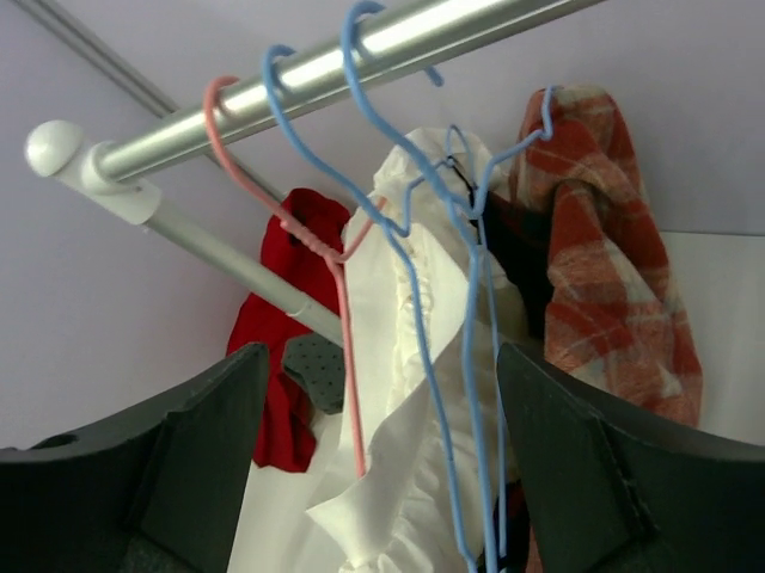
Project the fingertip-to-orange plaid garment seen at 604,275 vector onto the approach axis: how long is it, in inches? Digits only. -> 4.1
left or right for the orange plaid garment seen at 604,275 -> right
